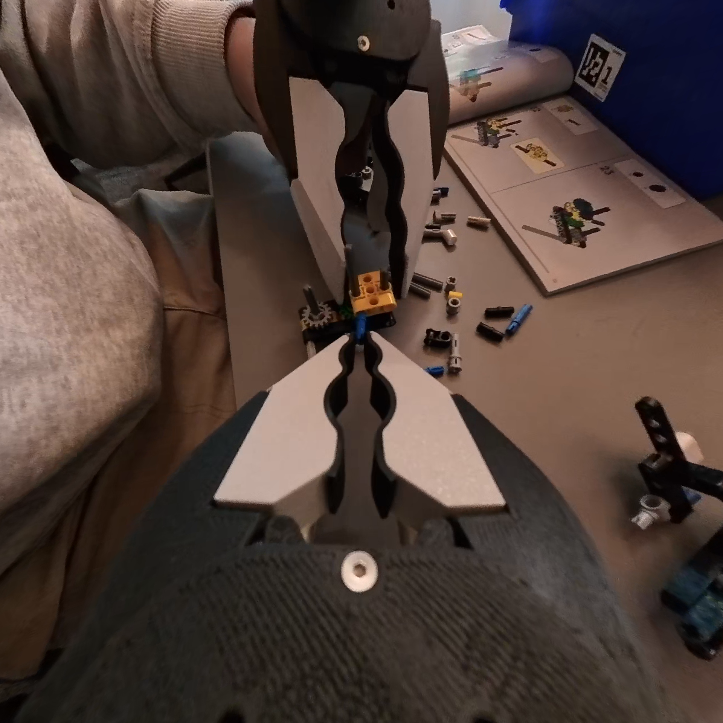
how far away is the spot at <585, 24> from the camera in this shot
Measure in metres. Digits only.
0.238
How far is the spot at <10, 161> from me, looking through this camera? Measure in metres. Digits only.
0.165
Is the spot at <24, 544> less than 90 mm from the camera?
no
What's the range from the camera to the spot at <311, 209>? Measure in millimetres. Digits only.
146
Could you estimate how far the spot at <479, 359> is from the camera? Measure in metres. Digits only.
0.177
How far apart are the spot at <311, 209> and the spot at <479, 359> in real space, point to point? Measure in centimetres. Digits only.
12.1
